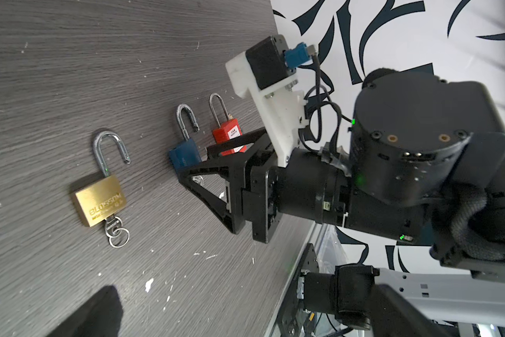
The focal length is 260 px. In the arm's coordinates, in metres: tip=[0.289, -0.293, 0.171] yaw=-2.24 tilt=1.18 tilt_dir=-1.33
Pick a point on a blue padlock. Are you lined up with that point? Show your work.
Blue padlock: pixel (185, 155)
Going straight down, the gripper lands at: (46, 283)
Offset right in the image ≈ 0.100 m
Offset up in the image ≈ 0.111 m
Image right, in the arm's axes = (cos(yaw), sin(yaw)) = (cos(-2.24), sin(-2.24)) = (-0.620, -0.784)
Image up, in the arm's axes = (-sin(yaw), cos(yaw)) = (0.784, -0.620)
Move = offset right · image right + offset up · image up = 0.100 · (-0.620, -0.784) + 0.111 · (0.784, -0.620) = (0.025, -0.147) m
Goal = tip + move = (0.289, -0.293) + (0.025, -0.147) = (0.314, -0.440) m
Distance to move = √(0.025² + (-0.147)²) = 0.149 m
Lined up (within 0.02 m)? 0.149 ≥ 0.02, so no
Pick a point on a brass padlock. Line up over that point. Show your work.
Brass padlock: pixel (100, 200)
Going straight down, the gripper lands at: (46, 283)
Offset right in the image ≈ 0.021 m
Offset up in the image ≈ 0.055 m
Image right, in the arm's axes = (cos(yaw), sin(yaw)) = (cos(-2.24), sin(-2.24)) = (-0.620, -0.784)
Image up, in the arm's axes = (-sin(yaw), cos(yaw)) = (0.784, -0.620)
Move = offset right · image right + offset up · image up = 0.021 · (-0.620, -0.784) + 0.055 · (0.784, -0.620) = (0.030, -0.051) m
Goal = tip + move = (0.289, -0.293) + (0.030, -0.051) = (0.319, -0.344) m
Distance to move = √(0.030² + (-0.051)²) = 0.059 m
Already lined up (within 0.02 m)? 0.059 ≥ 0.02, so no
